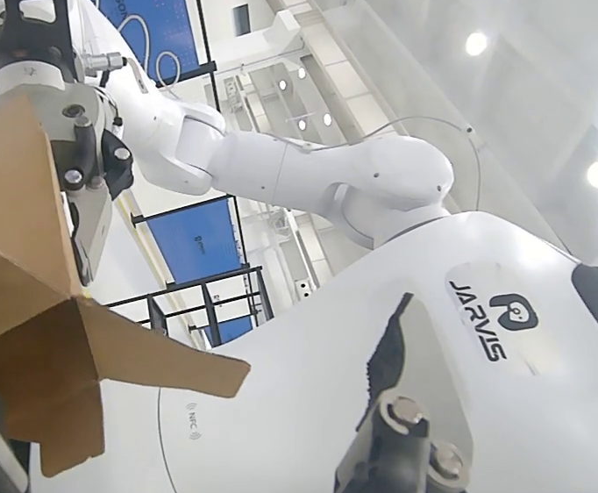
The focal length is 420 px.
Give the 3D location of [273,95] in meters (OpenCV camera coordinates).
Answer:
(-0.367, -2.130, 6.168)

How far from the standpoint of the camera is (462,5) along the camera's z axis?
4.500 m

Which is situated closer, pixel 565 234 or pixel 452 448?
pixel 452 448

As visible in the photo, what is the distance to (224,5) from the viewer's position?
6.047 metres

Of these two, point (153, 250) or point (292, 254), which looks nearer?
point (153, 250)

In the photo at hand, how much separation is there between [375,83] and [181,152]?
556.8 centimetres

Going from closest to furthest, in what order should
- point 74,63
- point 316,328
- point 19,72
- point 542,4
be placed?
point 19,72
point 74,63
point 316,328
point 542,4

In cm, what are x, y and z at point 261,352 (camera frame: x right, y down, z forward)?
(-3.9, 11.5, 46.0)

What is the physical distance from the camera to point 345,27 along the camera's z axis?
5727mm

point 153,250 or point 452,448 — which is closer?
point 452,448

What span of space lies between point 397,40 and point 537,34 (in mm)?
1513

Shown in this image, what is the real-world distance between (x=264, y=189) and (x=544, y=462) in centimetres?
38.9

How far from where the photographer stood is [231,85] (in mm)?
6195

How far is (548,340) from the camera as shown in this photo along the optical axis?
0.363 metres

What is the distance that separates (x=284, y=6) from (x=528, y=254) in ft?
21.145

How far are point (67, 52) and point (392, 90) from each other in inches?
220.16

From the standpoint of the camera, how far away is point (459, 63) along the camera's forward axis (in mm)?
4765

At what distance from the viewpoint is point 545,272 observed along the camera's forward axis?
41.6 cm

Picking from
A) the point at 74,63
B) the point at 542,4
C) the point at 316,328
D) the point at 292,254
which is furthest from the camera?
the point at 292,254

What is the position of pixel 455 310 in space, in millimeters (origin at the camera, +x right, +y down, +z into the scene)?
(123, 53, 376)

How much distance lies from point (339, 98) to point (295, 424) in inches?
221.47

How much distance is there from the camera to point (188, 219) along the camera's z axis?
14.136 ft

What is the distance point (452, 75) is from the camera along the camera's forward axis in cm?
487.7
